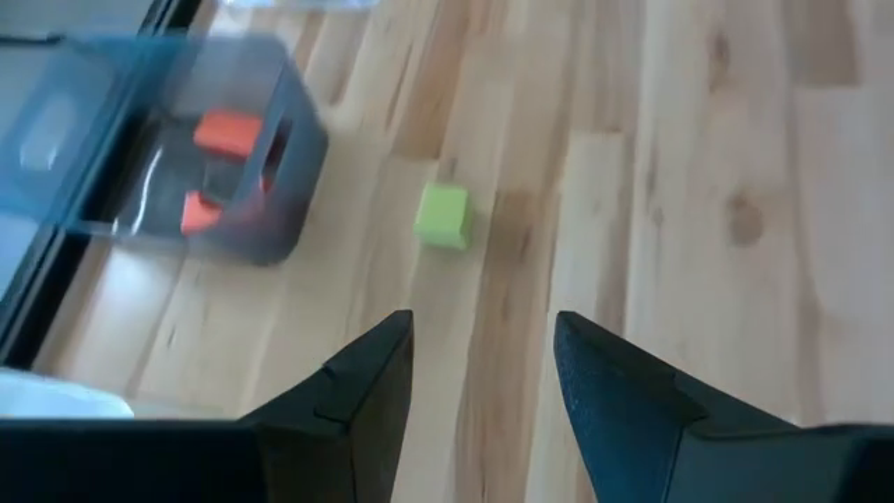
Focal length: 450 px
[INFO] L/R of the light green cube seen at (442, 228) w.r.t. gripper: Left.
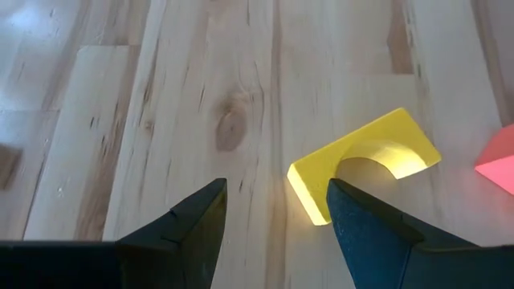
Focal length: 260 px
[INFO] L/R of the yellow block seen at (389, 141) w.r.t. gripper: Right.
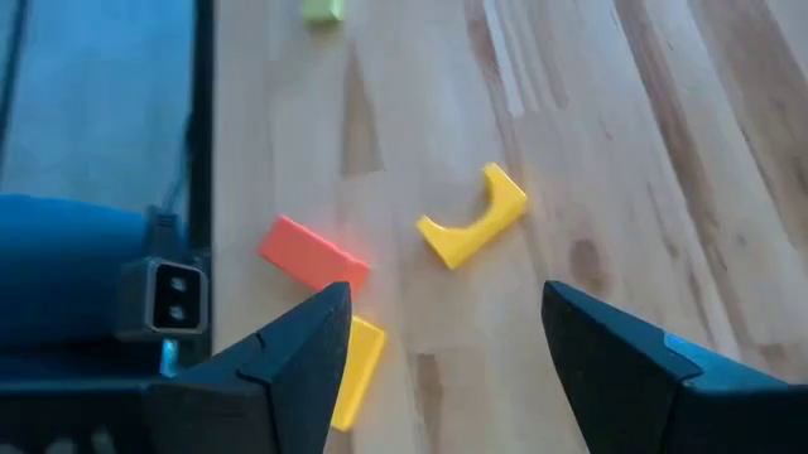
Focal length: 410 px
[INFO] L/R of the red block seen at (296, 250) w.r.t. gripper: Left.
